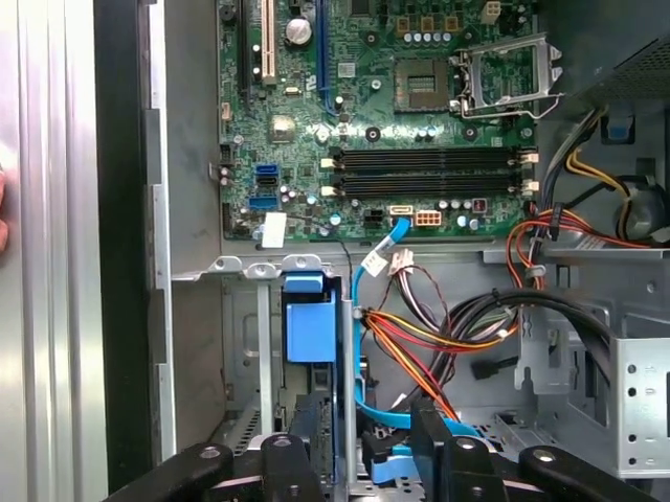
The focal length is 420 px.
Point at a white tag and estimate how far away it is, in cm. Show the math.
Location: (274, 229)
Edge pixels: (272, 247), (276, 212)
Apparent size = √((276 − 272)² + (247 − 212)²) = 35 px
True size ≈ 2.4 cm
Depth = focal length × true size ÷ apparent size = 420 × 2.4 ÷ 35 = 28.8 cm
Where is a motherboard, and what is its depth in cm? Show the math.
Location: (398, 105)
Edge pixels: (220, 120), (534, 120)
Apparent size = 534 − 220 = 314 px
True size ≈ 24.4 cm
Depth = focal length × true size ÷ apparent size = 420 × 24.4 ÷ 314 = 32.6 cm
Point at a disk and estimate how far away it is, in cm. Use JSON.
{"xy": [311, 325], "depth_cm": 18.5}
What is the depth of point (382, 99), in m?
0.324
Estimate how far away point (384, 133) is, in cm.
32.4
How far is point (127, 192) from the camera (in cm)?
16.9
